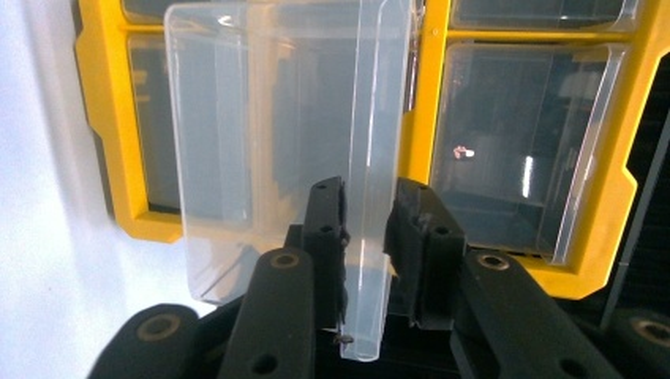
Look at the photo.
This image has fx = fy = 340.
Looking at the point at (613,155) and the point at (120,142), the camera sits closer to the point at (613,155).
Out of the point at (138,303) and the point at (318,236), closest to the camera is the point at (318,236).
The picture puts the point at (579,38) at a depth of 16.7 cm.
